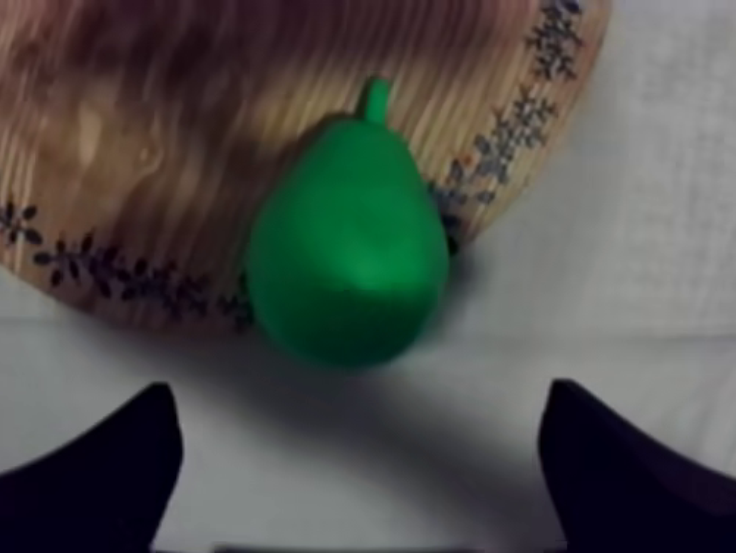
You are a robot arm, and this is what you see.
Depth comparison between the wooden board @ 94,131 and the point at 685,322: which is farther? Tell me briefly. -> That's the point at 685,322.
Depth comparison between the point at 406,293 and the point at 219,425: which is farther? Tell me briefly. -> That's the point at 219,425.
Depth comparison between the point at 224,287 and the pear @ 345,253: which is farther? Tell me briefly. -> That's the point at 224,287.
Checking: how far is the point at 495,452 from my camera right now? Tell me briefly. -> The point at 495,452 sits about 25.4 centimetres away.
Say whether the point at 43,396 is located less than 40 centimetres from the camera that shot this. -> Yes.
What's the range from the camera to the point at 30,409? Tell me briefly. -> Maybe 23.1 centimetres.
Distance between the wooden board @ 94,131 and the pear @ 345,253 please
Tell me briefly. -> About 11.9 centimetres apart.
